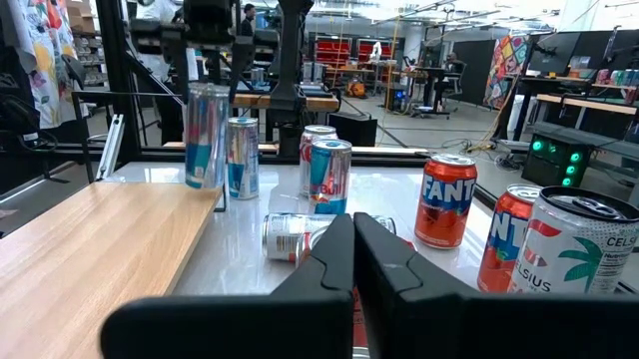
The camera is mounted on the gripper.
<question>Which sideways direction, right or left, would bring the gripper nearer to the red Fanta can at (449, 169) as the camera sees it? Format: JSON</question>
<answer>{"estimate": "right"}</answer>
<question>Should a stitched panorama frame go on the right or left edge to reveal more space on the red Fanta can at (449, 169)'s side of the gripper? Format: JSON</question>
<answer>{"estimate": "right"}</answer>
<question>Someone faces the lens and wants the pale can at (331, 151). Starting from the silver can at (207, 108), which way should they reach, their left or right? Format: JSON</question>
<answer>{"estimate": "left"}</answer>
